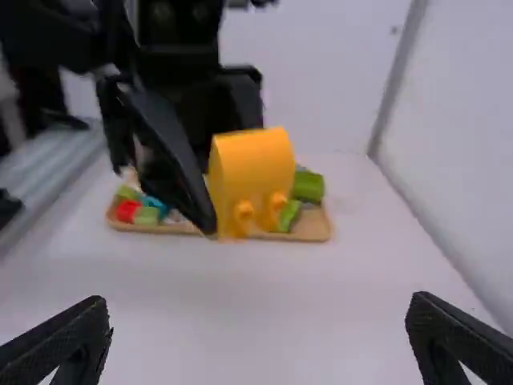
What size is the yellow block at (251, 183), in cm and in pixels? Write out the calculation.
Real size ≈ 4.1 cm
Opposite edges: (247, 130), (255, 225)
Size in the image = √((255 − 247)² + (225 − 130)²) = 95 px
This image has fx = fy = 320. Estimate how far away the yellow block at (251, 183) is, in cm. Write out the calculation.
Depth = focal length × real size ÷ size in the image = 320 × 4.1 ÷ 95 = 13.8 cm
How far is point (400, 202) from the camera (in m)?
0.674
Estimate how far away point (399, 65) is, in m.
0.753
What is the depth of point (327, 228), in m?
0.555
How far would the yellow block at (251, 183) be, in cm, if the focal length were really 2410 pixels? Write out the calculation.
Depth = focal length × real size ÷ size in the image = 2410 × 4.1 ÷ 95 = 104.0 cm
